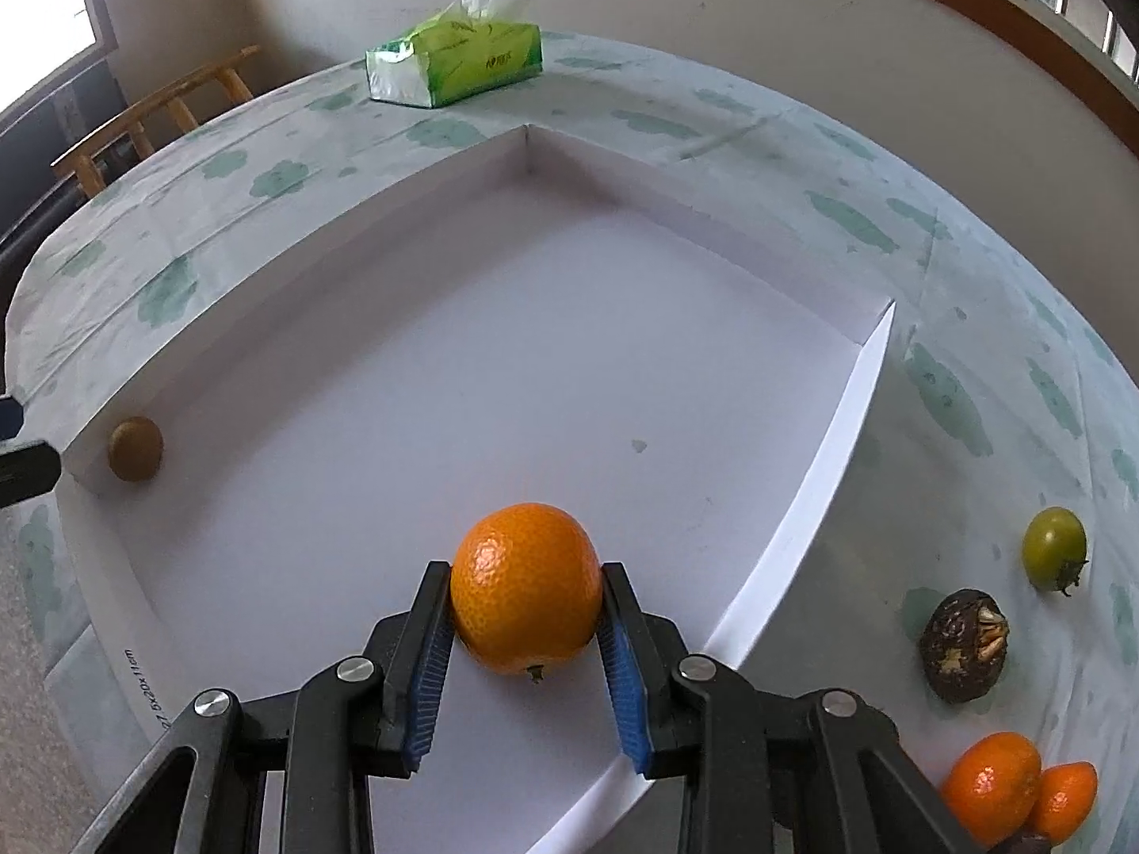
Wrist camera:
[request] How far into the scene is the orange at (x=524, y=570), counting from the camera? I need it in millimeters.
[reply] 98 mm.
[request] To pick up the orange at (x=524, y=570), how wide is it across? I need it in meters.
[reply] 0.033 m.
